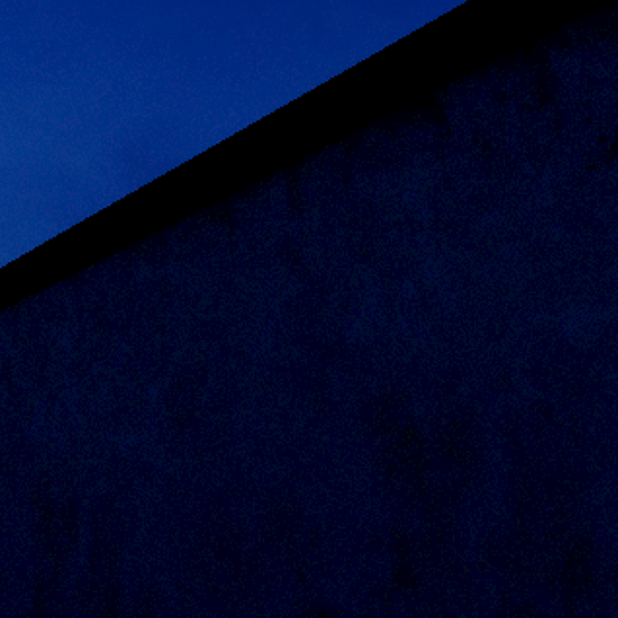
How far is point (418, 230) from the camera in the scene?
2711 mm

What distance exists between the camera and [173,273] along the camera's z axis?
358 cm

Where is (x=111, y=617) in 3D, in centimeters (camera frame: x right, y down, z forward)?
(-108, 170, 336)

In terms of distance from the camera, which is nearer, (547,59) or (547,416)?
(547,416)

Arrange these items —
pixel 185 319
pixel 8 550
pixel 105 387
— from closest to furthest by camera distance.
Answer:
pixel 185 319
pixel 105 387
pixel 8 550

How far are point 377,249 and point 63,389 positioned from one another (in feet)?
7.66

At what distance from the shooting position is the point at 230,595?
9.58ft

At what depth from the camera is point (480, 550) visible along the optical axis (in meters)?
2.28

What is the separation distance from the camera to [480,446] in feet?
7.75

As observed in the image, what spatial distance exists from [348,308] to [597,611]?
1543mm

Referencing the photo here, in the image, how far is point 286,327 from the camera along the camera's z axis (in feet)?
9.95

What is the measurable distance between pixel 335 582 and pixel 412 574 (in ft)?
1.24

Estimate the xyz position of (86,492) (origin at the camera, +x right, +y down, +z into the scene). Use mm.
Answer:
(-1307, 1097, 3668)

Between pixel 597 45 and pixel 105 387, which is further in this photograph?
pixel 105 387

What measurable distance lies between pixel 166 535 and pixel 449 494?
5.32 ft

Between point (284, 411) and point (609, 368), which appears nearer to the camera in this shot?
point (609, 368)

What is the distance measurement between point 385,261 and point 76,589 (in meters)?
2.62

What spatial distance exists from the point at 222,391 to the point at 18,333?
1.98 meters

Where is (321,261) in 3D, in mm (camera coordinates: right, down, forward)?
(66, -216, 2985)

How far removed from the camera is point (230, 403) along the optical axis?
315cm

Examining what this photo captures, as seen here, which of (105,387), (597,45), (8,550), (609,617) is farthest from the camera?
(8,550)

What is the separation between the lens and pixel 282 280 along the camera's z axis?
122 inches

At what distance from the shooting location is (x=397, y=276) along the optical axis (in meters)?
2.73
